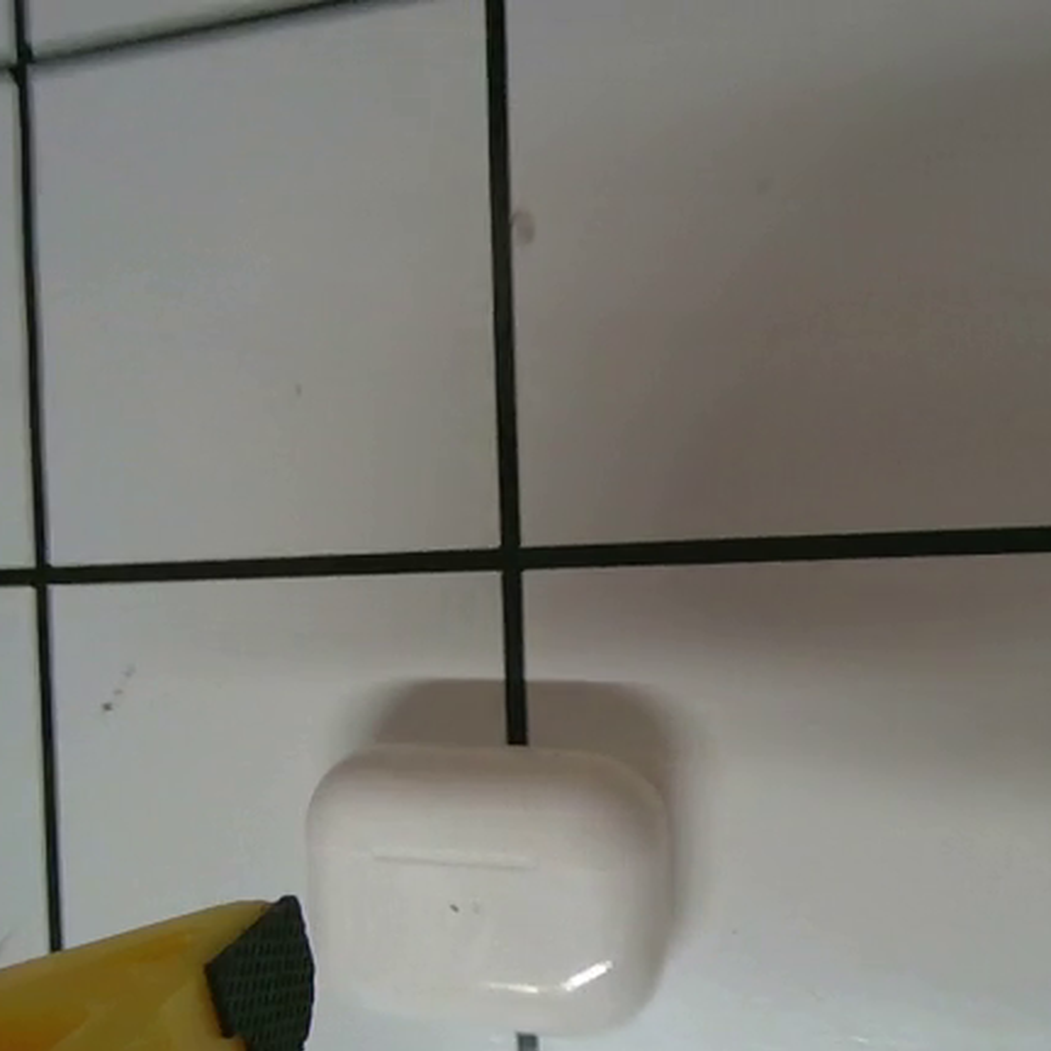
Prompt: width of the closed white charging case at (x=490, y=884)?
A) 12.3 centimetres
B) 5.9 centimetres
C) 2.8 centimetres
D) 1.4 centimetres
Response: B)

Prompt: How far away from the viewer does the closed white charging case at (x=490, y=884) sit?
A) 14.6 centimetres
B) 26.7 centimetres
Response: A)

